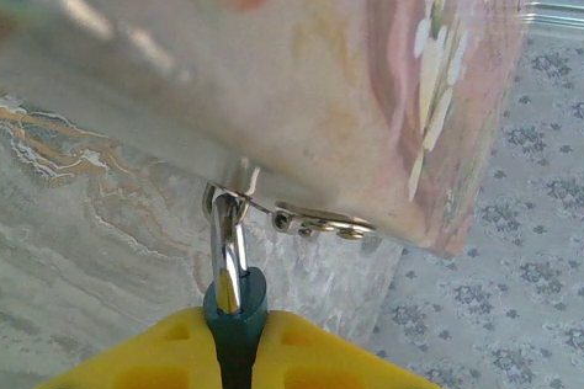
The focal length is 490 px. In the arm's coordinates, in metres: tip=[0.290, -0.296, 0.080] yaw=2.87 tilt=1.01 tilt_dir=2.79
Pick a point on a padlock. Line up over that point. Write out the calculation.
Padlock: pixel (235, 308)
Where the gripper would land: (26, 229)
Error right in the picture: about -0.004 m
Error up in the picture: about 0.013 m (measured in the arm's xy plane; from this camera angle, the point appears below the landing spot)
Picture right, in the arm's axes = (cos(yaw), sin(yaw)) = (cos(2.87), sin(2.87)) = (-0.963, 0.268)
Picture up, in the arm's axes = (-sin(yaw), cos(yaw)) = (-0.268, -0.963)
Move = error right * picture right + error up * picture up = -0.004 * (-0.963, 0.268) + 0.013 * (-0.268, -0.963) = (0.000, -0.014) m
Goal = tip + move = (0.290, -0.296) + (0.000, -0.014) = (0.290, -0.310) m
Distance to move = sqrt(0.000^2 + (-0.014)^2) = 0.014 m
Lined up before moving (within 0.02 m)? 0.014 < 0.02, so yes
